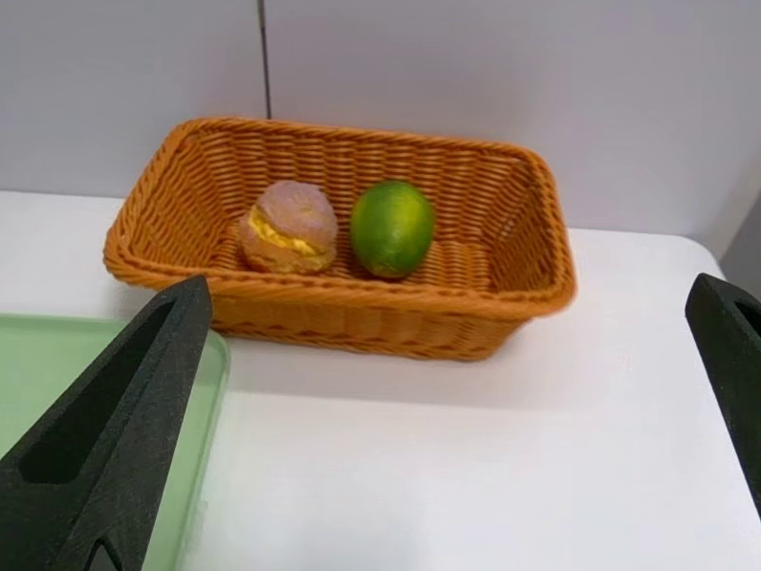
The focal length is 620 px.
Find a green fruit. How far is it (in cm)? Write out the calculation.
Pixel: (394, 213)
Endpoints: (350, 229), (433, 229)
Apparent size = 433 - 350 = 83 px
True size ~ 6.1 cm
Distance = focal length * true size / apparent size = 620 * 6.1 / 83 = 45.6 cm
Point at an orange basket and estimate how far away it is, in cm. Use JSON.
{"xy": [517, 249], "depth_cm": 46.7}
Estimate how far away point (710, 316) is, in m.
0.11
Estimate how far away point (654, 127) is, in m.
0.50
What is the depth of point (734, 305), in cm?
10.3
